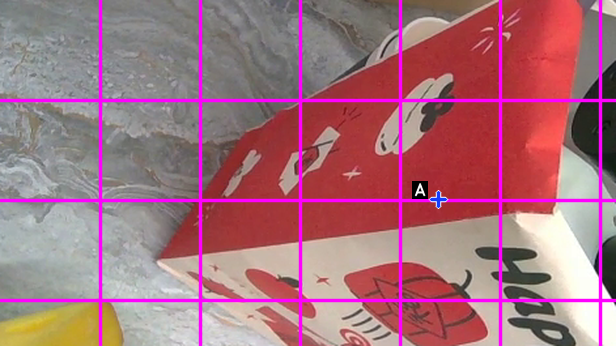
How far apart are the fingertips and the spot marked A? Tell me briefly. Approximately 5.1 cm.
